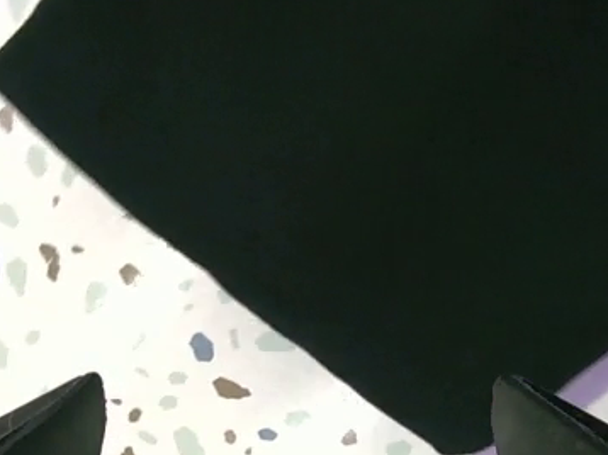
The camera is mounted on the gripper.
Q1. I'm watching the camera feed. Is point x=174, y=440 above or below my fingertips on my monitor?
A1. below

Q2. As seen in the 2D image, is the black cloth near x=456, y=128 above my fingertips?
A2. yes

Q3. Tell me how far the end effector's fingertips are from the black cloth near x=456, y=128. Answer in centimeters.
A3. 14.5

